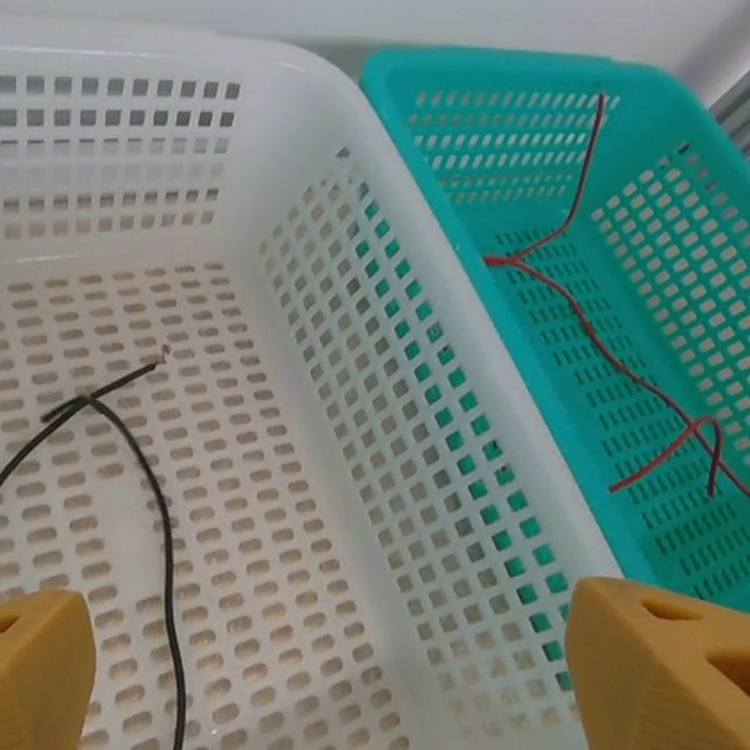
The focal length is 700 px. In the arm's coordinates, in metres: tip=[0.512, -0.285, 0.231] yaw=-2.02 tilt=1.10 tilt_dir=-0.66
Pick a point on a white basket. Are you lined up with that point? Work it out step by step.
White basket: at (6, 204)
Where the gripper would land if it went straight down: (110, 746)
Error right in the picture ≈ -0.085 m
Error up in the picture ≈ 0.199 m
Picture right, in the arm's axes = (cos(yaw), sin(yaw)) = (cos(-2.02), sin(-2.02)) = (-0.434, -0.901)
Picture up, in the arm's axes = (-sin(yaw), cos(yaw)) = (0.901, -0.434)
Move = error right × picture right + error up × picture up = -0.085 × (-0.434, -0.901) + 0.199 × (0.901, -0.434) = (0.216, -0.010) m
Goal = tip + move = (0.512, -0.285) + (0.216, -0.010) = (0.728, -0.295) m
Distance to move = √(0.216² + (-0.010)²) = 0.216 m
Lined up (within 0.02 m)? 0.216 ≥ 0.02, so no
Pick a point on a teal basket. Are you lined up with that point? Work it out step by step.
Teal basket: at (691, 274)
Where the gripper would land if it went straight down: (110, 746)
Error right in the picture ≈ 0.315 m
Error up in the picture ≈ 0.279 m
Picture right, in the arm's axes = (cos(yaw), sin(yaw)) = (cos(-2.02), sin(-2.02)) = (-0.434, -0.901)
Picture up, in the arm's axes = (-sin(yaw), cos(yaw)) = (0.901, -0.434)
Move = error right × picture right + error up × picture up = 0.315 × (-0.434, -0.901) + 0.279 × (0.901, -0.434) = (0.115, -0.405) m
Goal = tip + move = (0.512, -0.285) + (0.115, -0.405) = (0.627, -0.690) m
Distance to move = √(0.115² + (-0.405)²) = 0.421 m
Lined up (within 0.02 m)? 0.421 ≥ 0.02, so no
